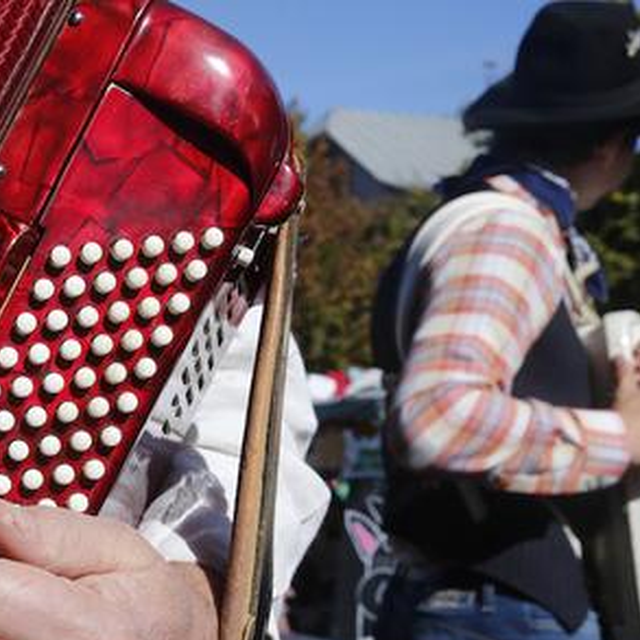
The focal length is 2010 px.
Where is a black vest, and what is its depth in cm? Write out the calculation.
Pixel: (499, 514)
Edge pixels: (398, 261), (569, 627)
Span in pixels = sqrt((569 - 398)**2 + (627 - 261)**2) = 404 px
Real span ~ 48.0 cm
Distance = focal length * real span / span in pixels = 2010 * 48.0 / 404 = 238.8 cm
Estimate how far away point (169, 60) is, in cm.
156.4
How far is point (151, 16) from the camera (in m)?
1.57
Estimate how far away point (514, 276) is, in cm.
234.6
